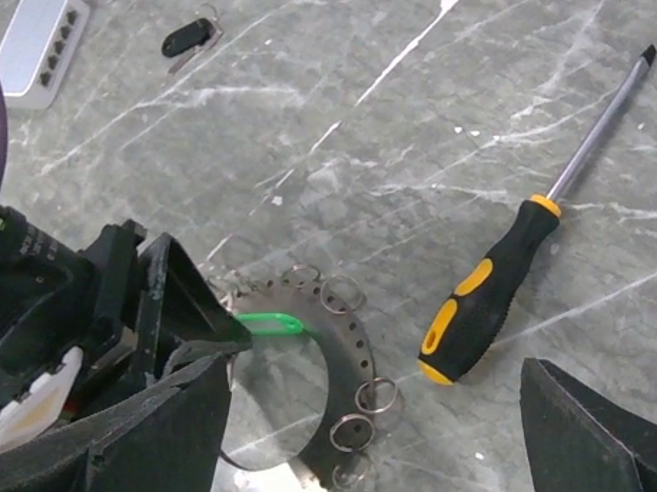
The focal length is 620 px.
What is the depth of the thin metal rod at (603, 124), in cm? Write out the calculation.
Real span ≈ 9.5 cm
Edges: (553, 199), (654, 48)
Span in the image = √((654 - 553)² + (199 - 48)²) = 182 px
Distance from the camera = focal length · real span / span in the image = 620 · 9.5 / 182 = 32.4 cm
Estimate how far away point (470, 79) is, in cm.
36.0
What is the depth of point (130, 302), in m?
0.262
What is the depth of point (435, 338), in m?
0.292
